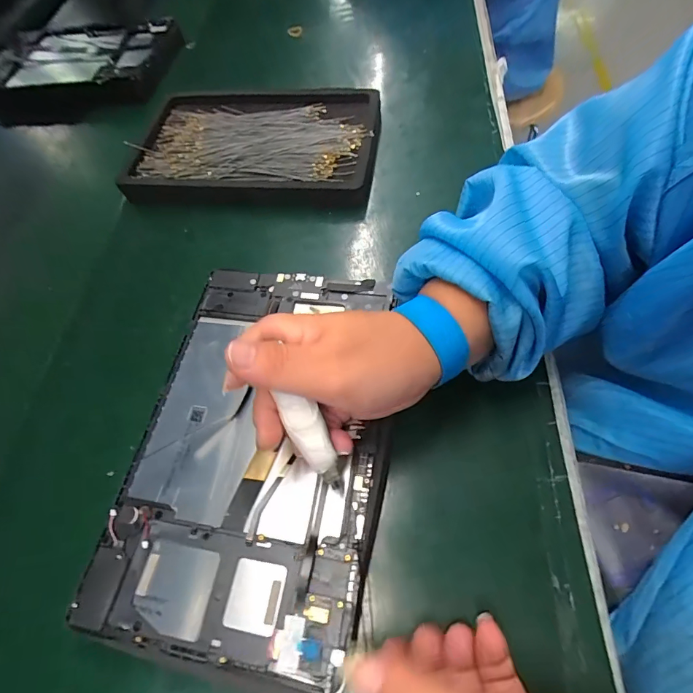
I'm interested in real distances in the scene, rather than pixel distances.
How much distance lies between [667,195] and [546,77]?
81.5 centimetres

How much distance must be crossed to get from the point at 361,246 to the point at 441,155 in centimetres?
14.1

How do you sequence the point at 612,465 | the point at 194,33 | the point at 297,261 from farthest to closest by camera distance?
1. the point at 194,33
2. the point at 297,261
3. the point at 612,465

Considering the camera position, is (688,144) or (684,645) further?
(684,645)

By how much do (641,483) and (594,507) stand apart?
0.038 m

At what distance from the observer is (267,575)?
0.221 metres

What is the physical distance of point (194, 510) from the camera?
0.792 feet

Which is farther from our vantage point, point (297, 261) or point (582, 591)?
point (297, 261)

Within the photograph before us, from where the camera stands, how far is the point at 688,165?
7.10 inches

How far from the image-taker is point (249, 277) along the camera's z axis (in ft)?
1.042

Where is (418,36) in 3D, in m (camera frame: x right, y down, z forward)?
(0.088, -0.380, 0.507)

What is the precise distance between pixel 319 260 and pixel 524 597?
0.286m

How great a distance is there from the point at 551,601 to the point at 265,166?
406 millimetres

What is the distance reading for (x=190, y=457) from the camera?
0.259 meters

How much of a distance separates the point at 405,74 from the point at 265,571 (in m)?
0.513

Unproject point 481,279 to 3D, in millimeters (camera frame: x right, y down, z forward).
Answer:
(69, -34, 210)

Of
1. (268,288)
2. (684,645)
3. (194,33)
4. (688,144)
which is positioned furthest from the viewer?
(194,33)

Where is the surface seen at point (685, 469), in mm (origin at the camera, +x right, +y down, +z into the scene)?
(168, 61, 205)

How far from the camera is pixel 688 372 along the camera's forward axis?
20.3cm

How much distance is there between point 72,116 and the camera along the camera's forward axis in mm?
527

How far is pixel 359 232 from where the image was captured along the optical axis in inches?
14.48

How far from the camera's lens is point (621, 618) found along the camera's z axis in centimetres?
22.7

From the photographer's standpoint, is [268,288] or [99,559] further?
[268,288]
